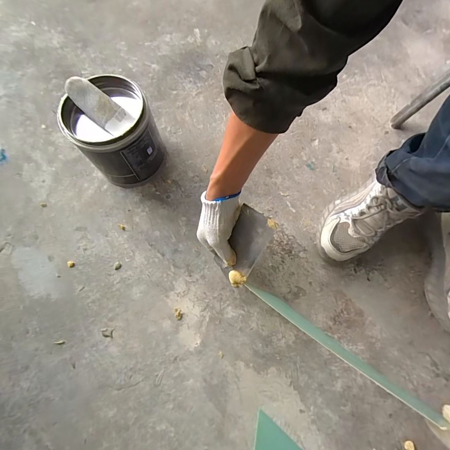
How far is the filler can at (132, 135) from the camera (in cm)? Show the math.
Endpoints: (65, 83), (154, 174)
Real span ≈ 25.5 cm
Apparent span = √((154 − 65)² + (174 − 83)²) = 127 px
Focal length ≈ 260 px
Distance = focal length × real span / apparent span = 260 × 25.5 / 127 = 52.2 cm
